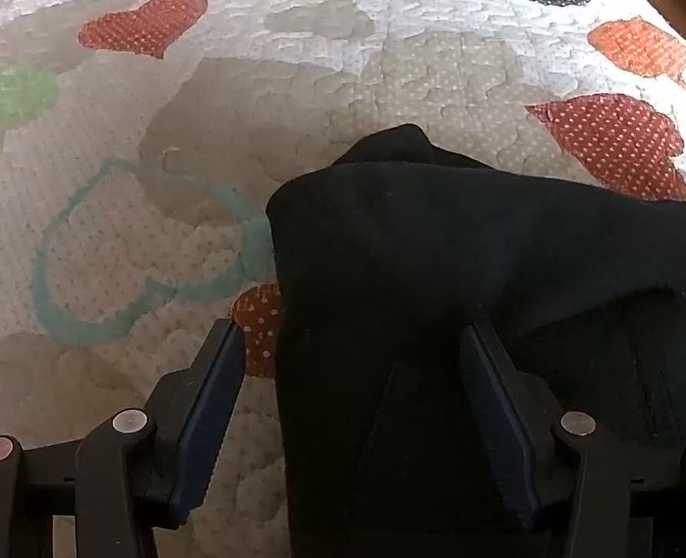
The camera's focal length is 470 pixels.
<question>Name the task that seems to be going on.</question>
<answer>folding or handling clothing</answer>
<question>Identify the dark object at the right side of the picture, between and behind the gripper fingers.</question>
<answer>a folded black garment</answer>
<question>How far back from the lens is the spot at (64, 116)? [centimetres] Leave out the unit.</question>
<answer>21.2</answer>
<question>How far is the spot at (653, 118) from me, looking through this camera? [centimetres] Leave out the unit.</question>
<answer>22.2</answer>
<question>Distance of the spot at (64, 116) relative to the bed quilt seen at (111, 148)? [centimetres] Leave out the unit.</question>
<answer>5.0</answer>
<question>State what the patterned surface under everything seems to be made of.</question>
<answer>It seems to be made of quilted fabric.</answer>
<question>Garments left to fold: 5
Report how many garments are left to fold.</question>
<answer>There are 5 garments left to fold.</answer>
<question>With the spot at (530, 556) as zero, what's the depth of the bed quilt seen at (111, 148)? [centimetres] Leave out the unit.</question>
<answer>10.0</answer>
